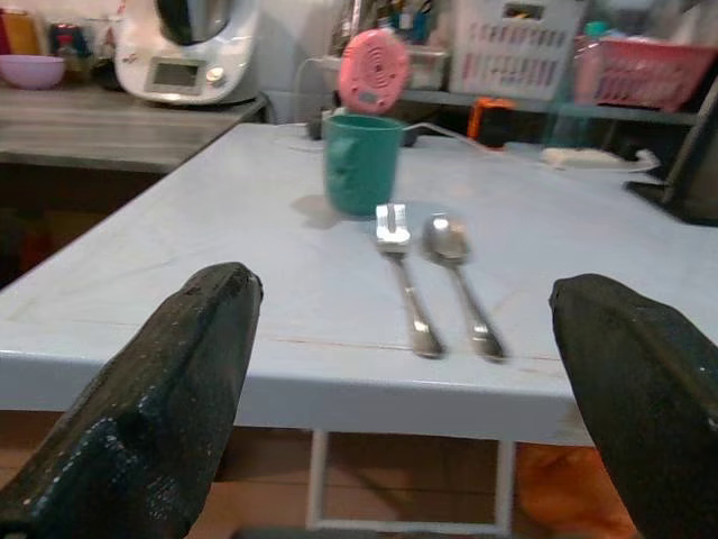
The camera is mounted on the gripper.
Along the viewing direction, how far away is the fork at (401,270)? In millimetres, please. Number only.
376
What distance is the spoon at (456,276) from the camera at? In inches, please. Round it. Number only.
15
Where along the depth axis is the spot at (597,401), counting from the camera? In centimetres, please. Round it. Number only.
8
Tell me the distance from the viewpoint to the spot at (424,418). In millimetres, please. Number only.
263
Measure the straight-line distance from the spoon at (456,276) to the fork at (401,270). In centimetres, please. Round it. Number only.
5
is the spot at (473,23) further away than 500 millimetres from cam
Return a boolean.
True
